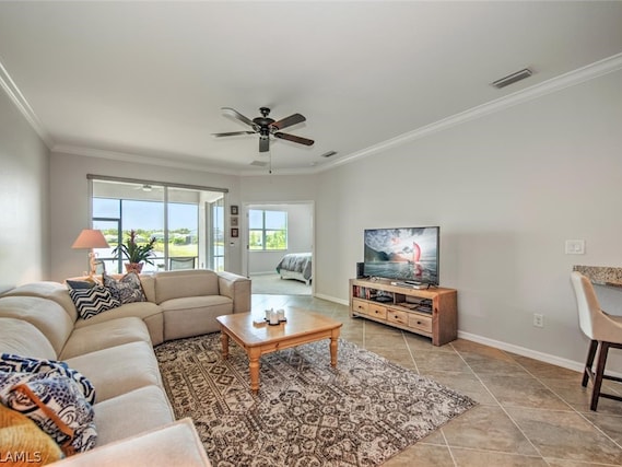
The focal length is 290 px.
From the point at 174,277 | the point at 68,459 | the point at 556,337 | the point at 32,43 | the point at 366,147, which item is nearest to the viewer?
the point at 68,459

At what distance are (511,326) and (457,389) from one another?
118cm

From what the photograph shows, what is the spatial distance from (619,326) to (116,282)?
452 centimetres

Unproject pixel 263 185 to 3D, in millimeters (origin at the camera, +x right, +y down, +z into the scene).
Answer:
(-990, -1012, 6018)

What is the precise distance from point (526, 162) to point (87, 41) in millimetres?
3885

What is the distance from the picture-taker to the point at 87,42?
6.77 ft

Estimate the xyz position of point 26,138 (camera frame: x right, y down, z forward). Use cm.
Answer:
(-314, -105, 318)

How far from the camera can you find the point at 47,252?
4.08 meters

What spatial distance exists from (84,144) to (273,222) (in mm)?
5648

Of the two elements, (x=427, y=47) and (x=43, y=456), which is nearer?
(x=43, y=456)

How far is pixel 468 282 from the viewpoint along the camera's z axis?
3303 millimetres

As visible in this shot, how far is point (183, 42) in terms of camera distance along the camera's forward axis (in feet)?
6.80

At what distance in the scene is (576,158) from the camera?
2.52 metres

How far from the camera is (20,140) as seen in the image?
297 cm

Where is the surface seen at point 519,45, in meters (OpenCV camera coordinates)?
(1.55, -1.40, 2.10)

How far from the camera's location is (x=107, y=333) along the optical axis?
2.34m

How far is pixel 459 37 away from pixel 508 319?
267cm

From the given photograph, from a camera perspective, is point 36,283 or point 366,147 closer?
point 36,283

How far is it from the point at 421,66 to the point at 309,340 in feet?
8.17

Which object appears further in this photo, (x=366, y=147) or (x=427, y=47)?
(x=366, y=147)

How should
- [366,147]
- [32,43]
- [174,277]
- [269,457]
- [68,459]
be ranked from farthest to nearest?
[366,147] → [174,277] → [32,43] → [269,457] → [68,459]

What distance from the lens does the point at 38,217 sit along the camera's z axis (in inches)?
144

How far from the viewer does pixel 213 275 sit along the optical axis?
4.07m
